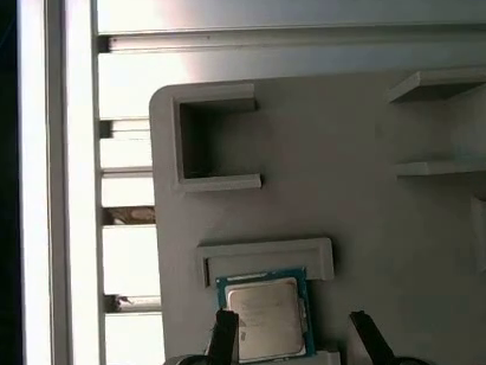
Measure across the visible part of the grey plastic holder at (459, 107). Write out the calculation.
True size ≈ 3.8 cm
Edges: (446, 70), (454, 171)
Size in the image = √((454 − 446)² + (171 − 70)²) = 101 px
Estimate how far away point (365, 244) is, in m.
0.208
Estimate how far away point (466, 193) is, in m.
0.210
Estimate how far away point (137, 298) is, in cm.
21.6
